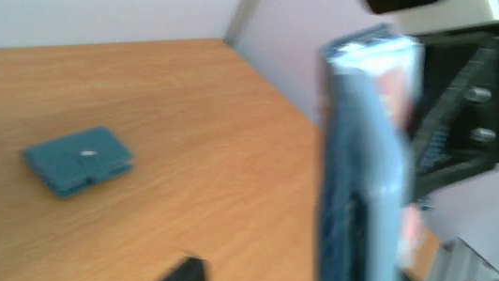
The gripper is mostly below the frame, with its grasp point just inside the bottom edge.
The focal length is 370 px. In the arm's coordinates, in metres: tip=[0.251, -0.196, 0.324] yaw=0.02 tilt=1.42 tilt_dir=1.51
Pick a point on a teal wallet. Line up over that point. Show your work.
Teal wallet: pixel (81, 160)
Where the gripper would land: below the picture
Gap right in the picture ≈ -0.136 m
Gap up in the picture ≈ 0.288 m
Picture right, in the arm's axes = (cos(yaw), sin(yaw)) = (cos(0.02), sin(0.02)) = (1.000, 0.020)
Picture up, in the arm's axes = (-sin(yaw), cos(yaw)) = (-0.020, 1.000)
Move = gap right · picture right + gap up · picture up = -0.136 · (1.000, 0.020) + 0.288 · (-0.020, 1.000) = (-0.142, 0.285) m
New position = tip + move = (0.251, -0.196) + (-0.142, 0.285) = (0.109, 0.089) m
Length of the move = √((-0.142)² + 0.285²) = 0.318 m
Lined up to begin with (within 0.02 m)? 0.318 ≥ 0.02, so no
